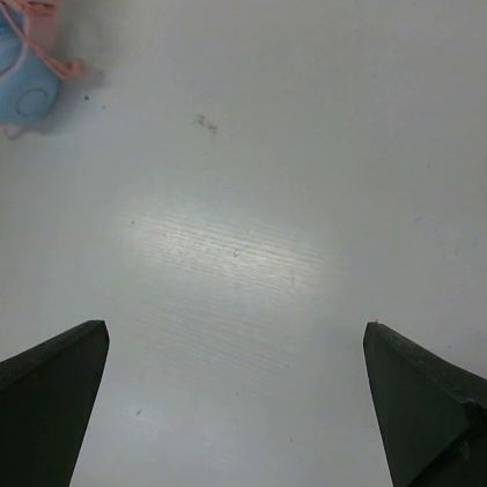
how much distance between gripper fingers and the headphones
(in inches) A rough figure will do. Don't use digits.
Fifteen inches.
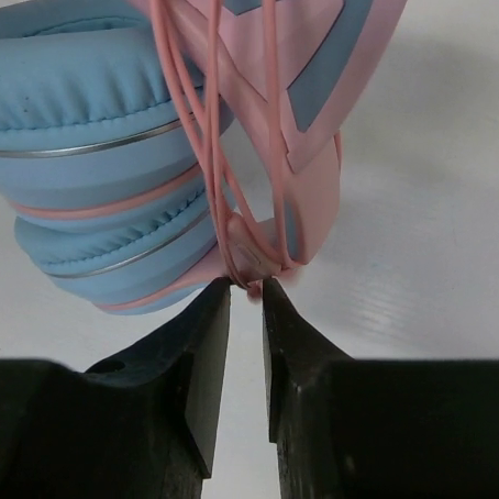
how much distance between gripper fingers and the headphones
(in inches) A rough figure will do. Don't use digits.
Three inches.
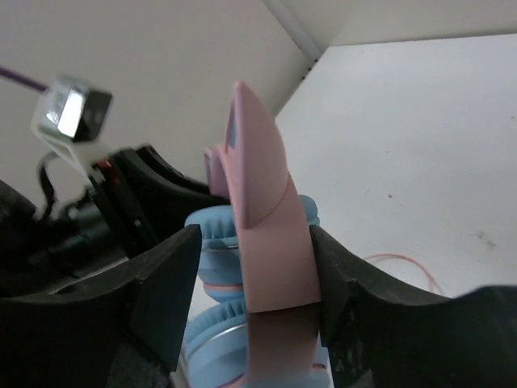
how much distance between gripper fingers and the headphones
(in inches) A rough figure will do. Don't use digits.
Two inches.
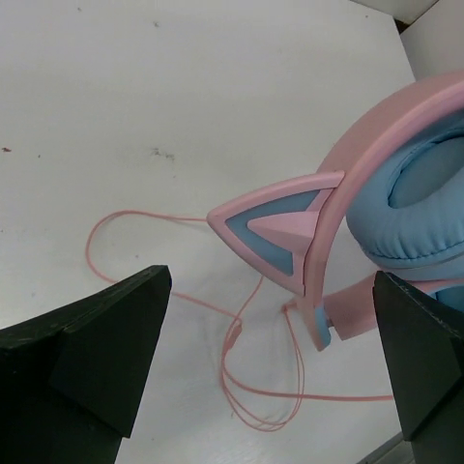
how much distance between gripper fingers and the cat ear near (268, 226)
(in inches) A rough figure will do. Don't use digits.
One inch.
